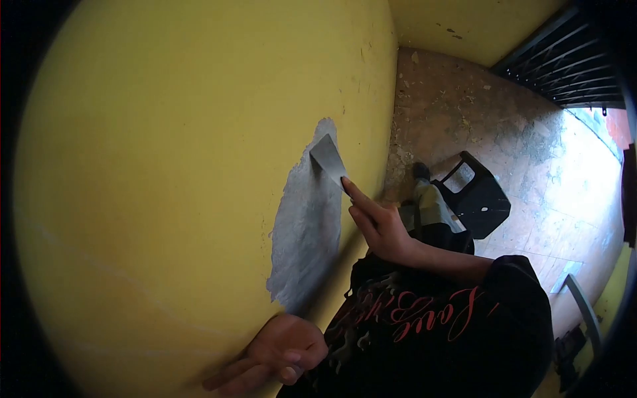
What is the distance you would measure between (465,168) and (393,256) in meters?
1.18

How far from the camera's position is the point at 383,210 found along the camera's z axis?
0.29m

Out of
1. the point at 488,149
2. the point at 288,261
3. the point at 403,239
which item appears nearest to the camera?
the point at 288,261

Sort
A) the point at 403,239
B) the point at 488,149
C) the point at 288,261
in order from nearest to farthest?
the point at 288,261 → the point at 403,239 → the point at 488,149

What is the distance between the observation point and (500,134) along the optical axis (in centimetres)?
93.0

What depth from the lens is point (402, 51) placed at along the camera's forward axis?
101.2cm

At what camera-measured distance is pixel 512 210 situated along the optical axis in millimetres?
1019

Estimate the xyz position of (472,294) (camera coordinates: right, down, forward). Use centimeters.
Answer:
(20.2, 13.7, 20.2)

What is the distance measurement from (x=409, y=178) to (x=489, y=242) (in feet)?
2.83

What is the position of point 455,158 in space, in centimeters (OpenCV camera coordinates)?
(83.7, -24.1, 111.6)

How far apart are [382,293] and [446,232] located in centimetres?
25.1

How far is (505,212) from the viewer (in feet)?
2.30

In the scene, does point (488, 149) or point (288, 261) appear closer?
point (288, 261)

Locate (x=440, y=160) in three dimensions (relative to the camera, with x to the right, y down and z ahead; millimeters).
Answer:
(752, -228, 1178)

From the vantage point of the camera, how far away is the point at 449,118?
1.06 m

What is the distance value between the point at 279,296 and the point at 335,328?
15.1 centimetres

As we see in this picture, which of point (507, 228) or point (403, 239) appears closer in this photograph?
point (403, 239)

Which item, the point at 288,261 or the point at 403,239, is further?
the point at 403,239

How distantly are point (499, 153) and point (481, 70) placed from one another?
564 mm

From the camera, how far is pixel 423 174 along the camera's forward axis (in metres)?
1.24

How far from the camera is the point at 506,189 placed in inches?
40.06

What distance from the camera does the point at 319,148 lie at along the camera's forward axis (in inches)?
10.52

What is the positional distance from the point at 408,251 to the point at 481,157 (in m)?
1.23
